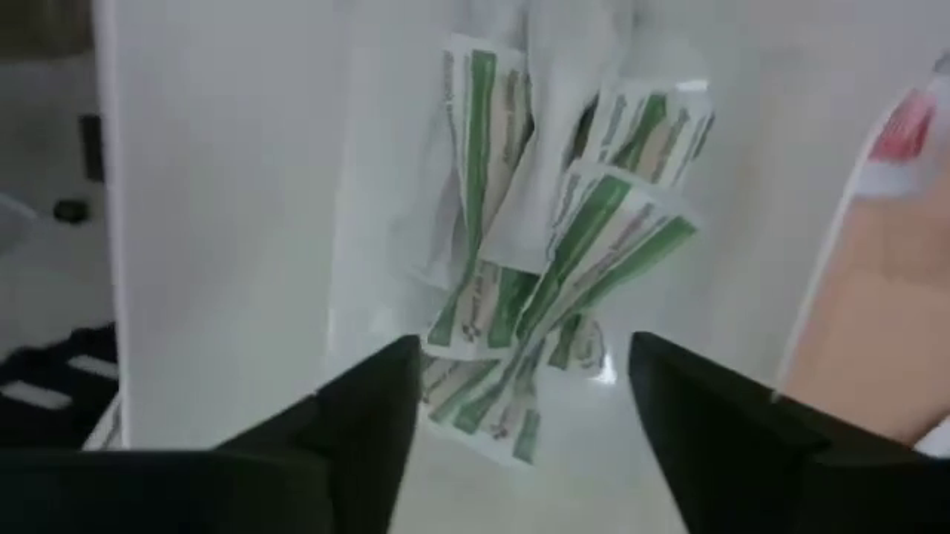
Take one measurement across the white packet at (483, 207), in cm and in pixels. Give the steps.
Physical size ≈ 7.9 cm
Opposite edges: (470, 358), (498, 47)
Apparent size = √((498 − 470)² + (358 − 47)²) = 312 px
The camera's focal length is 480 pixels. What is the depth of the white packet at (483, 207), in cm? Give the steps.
Distance from the camera = focal length × physical size ÷ apparent size = 480 × 7.9 ÷ 312 = 12.2 cm
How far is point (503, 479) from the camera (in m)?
0.181
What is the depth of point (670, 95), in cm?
11.7
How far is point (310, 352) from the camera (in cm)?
17.8
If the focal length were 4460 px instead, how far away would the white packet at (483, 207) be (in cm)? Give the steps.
Distance from the camera = focal length × physical size ÷ apparent size = 4460 × 7.9 ÷ 312 = 112.9 cm
